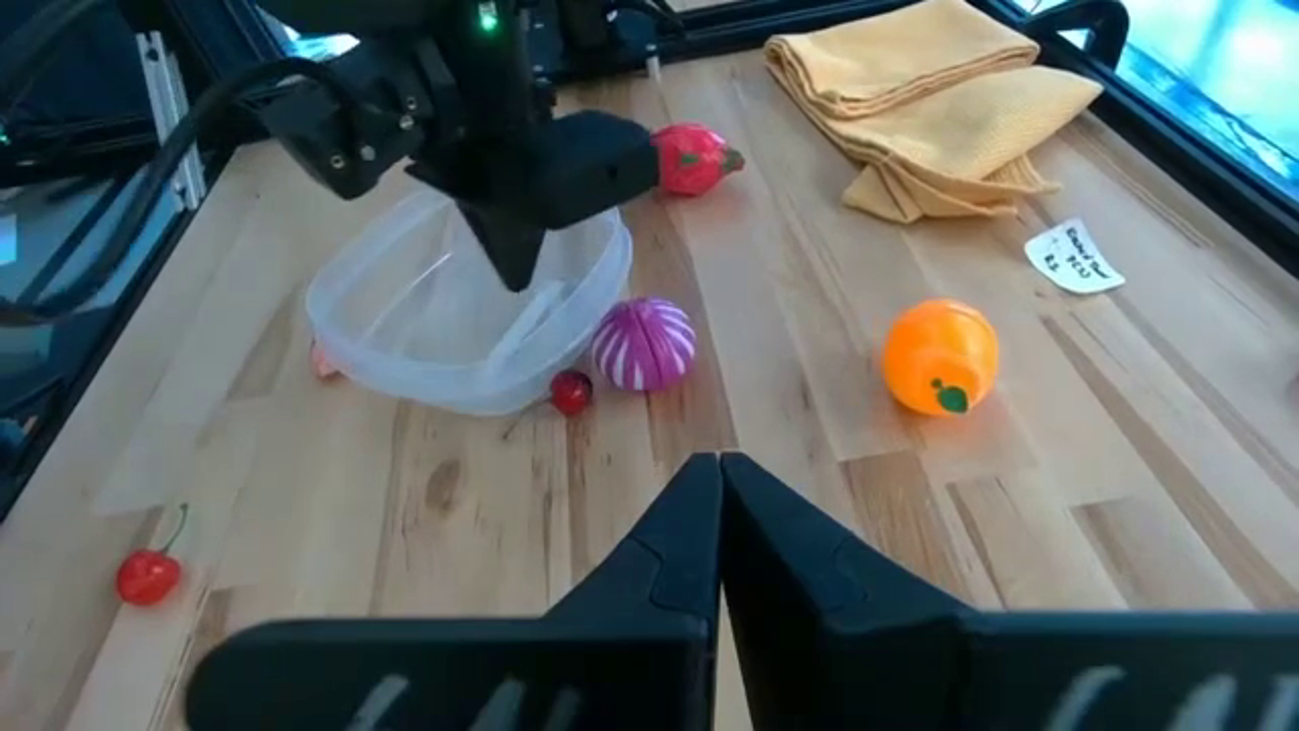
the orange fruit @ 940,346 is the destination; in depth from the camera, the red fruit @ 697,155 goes closer
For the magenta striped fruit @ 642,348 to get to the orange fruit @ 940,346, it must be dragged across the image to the right.
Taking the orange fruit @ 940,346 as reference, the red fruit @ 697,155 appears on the left side in the photo.
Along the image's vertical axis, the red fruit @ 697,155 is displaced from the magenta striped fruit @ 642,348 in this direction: up.
